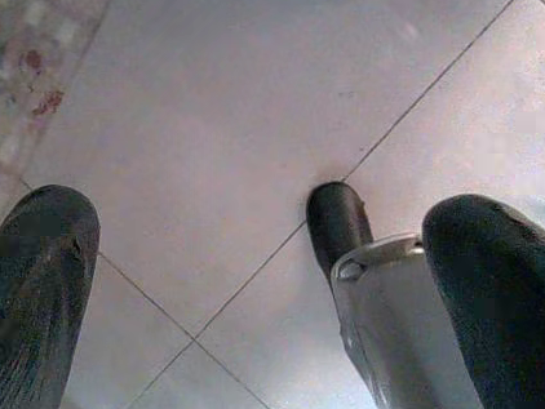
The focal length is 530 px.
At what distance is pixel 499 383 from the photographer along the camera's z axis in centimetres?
8.5

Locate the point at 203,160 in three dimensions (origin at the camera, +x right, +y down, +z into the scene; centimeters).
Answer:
(-8.6, -5.4, 64.1)

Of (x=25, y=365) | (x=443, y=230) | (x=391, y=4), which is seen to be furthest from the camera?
(x=391, y=4)

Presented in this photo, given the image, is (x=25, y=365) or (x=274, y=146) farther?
(x=274, y=146)

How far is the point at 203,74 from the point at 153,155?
11.9 centimetres

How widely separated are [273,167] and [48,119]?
0.988ft

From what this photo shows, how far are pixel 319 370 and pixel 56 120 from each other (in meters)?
0.467

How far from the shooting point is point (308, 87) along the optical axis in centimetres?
61.8

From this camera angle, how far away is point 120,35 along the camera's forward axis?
63.5 centimetres

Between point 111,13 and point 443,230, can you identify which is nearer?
point 443,230

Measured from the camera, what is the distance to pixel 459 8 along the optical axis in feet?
1.935

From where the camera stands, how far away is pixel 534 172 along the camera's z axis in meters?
0.608

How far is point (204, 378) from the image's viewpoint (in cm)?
69.0

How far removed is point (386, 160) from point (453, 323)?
53.5 cm

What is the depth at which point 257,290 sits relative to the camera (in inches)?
26.13

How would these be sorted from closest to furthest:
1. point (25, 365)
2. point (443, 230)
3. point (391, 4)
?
point (25, 365) < point (443, 230) < point (391, 4)

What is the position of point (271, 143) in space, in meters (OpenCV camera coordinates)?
(-0.002, -0.073, 0.631)

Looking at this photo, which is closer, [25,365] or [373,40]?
[25,365]

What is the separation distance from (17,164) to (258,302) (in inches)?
14.52

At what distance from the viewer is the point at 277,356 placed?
675 millimetres

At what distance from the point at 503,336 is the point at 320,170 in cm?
55.3

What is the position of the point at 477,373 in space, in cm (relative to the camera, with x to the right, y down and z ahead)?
(3.5, 2.9, 9.3)

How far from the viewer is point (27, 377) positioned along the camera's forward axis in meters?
0.066
